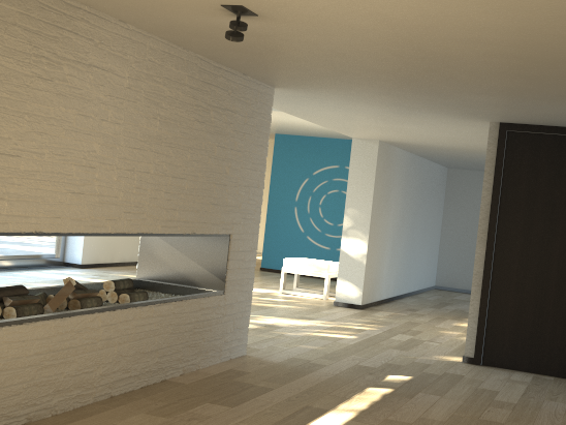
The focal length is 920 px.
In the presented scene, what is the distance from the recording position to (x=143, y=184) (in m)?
4.96

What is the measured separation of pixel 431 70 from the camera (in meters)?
5.12

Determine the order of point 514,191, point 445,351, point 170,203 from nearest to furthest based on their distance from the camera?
point 170,203 → point 514,191 → point 445,351

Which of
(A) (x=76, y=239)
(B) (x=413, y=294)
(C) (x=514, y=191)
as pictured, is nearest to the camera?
(C) (x=514, y=191)

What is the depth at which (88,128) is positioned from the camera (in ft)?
14.4

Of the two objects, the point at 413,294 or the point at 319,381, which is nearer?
the point at 319,381

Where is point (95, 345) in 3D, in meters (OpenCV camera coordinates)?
(-0.96, 0.68, 4.68)

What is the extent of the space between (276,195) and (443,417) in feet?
30.9

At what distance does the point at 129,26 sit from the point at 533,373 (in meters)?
4.38

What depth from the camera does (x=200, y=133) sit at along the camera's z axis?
558 centimetres

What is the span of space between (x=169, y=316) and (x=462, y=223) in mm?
9825

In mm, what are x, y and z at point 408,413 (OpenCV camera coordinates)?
(726, 1160, 5310)

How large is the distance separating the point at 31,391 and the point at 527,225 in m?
4.42

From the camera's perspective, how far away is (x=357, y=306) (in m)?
10.5

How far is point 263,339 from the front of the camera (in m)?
7.49

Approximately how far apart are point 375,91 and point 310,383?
2009 mm

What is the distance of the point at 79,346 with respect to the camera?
4540mm

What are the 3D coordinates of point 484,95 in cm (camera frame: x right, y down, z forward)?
(130, -75, 589)

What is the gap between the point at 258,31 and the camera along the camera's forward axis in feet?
14.7

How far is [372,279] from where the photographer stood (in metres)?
10.8

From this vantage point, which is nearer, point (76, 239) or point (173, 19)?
point (173, 19)

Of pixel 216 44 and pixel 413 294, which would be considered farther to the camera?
pixel 413 294

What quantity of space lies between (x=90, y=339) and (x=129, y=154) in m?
0.98
